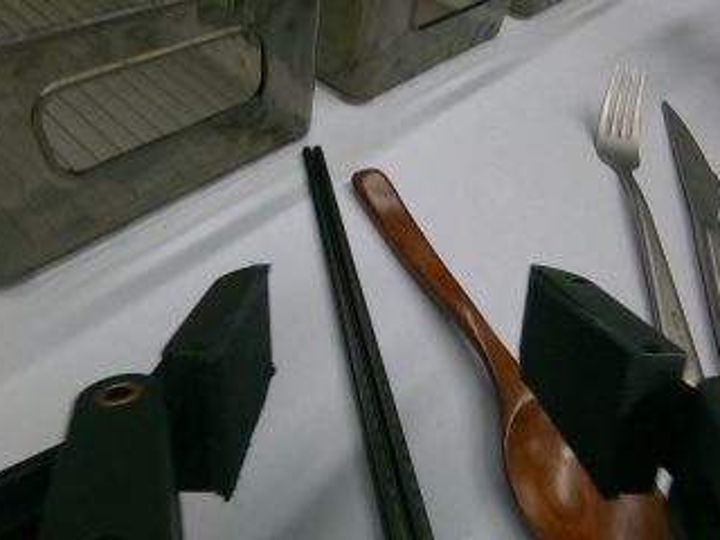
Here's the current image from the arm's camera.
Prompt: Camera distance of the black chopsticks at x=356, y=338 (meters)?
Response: 0.169 meters, roughly.

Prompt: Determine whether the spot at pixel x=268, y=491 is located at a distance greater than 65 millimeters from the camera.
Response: yep

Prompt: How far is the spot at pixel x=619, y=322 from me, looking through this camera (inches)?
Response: It's 3.0 inches away.

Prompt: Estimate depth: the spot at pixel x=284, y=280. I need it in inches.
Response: The camera is 7.2 inches from the spot at pixel x=284, y=280.

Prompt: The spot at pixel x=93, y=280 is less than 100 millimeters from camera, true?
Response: nope

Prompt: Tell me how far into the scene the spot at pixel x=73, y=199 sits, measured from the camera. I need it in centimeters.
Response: That's 16.0 centimeters.

